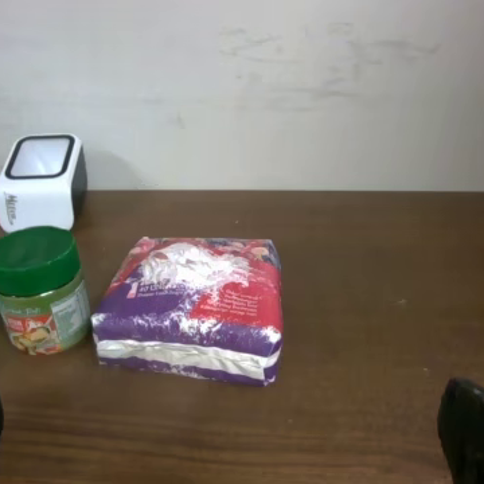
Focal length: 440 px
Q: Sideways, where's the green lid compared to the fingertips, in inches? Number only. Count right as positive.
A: -5.2
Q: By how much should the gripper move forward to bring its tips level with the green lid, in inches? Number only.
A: 8.1
